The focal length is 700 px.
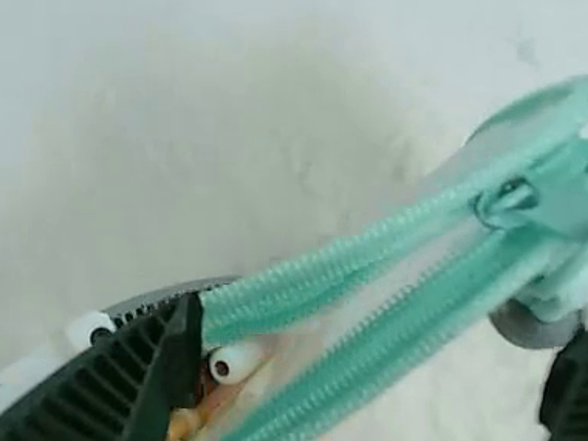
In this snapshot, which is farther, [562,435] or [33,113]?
[33,113]

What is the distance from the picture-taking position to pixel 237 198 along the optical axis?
0.351 m

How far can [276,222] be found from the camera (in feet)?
1.135

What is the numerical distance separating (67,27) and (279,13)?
0.399 ft

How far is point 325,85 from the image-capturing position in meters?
0.355

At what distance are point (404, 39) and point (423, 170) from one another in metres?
0.069

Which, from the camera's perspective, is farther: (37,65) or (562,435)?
(37,65)

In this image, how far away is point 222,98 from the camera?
0.364 m

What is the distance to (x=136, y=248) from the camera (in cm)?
35.5

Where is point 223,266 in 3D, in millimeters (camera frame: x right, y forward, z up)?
(-35, 346, -23)

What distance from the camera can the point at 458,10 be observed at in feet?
1.153

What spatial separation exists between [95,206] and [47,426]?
0.913 ft

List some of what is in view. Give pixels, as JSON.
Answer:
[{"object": "unzipped teal pouch", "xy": [375, 341]}]

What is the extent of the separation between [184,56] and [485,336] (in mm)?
207

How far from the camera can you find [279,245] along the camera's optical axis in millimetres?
344

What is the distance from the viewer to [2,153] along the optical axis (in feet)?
1.235

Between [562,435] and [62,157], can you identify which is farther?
[62,157]

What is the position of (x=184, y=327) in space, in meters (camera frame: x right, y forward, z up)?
(-0.020, 0.126, -0.019)
